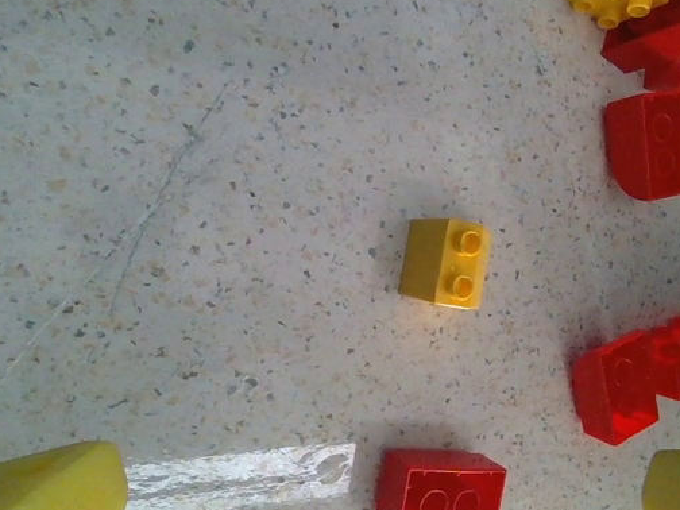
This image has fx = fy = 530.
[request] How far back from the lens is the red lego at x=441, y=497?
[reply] about 20.0 cm
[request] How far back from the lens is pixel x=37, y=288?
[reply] about 16.9 cm
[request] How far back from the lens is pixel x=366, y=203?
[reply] about 20.6 cm
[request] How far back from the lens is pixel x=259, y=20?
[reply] about 18.9 cm
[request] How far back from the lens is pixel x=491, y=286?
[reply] about 22.9 cm
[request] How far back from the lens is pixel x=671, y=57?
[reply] about 22.8 cm
